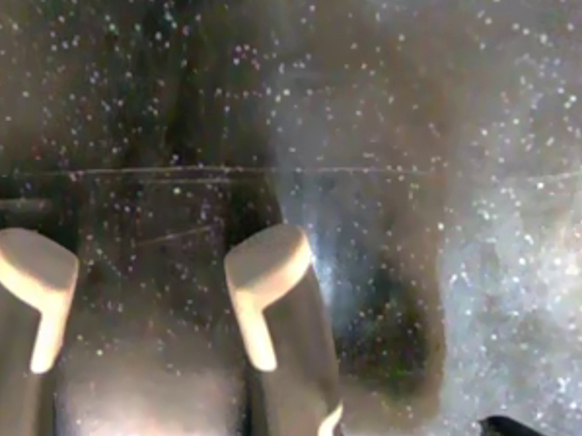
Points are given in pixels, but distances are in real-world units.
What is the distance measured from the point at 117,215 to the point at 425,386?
0.061m

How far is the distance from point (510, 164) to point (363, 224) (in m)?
0.024

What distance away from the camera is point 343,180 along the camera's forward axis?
0.100 meters

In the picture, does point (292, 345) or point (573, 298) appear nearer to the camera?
point (292, 345)

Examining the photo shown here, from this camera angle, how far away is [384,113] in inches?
3.87

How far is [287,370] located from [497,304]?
0.042 metres

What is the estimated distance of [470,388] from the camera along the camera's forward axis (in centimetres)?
11.7

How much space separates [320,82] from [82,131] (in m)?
0.035

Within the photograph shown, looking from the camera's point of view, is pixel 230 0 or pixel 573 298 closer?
pixel 230 0

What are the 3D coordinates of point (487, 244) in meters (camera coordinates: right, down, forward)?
(0.030, 0.004, 0.109)

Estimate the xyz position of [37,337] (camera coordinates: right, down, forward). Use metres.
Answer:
(-0.034, 0.016, 0.079)

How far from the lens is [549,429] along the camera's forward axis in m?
0.123

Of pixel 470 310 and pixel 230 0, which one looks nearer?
pixel 230 0

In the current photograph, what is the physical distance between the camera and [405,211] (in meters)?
0.104

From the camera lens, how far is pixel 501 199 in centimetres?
10.7

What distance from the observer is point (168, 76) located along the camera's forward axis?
3.50 inches

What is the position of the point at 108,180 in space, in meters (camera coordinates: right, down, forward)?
(-0.027, -0.006, 0.091)

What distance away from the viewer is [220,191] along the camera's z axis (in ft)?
0.314

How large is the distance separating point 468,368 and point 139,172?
6.6 cm

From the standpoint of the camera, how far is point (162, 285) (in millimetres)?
98
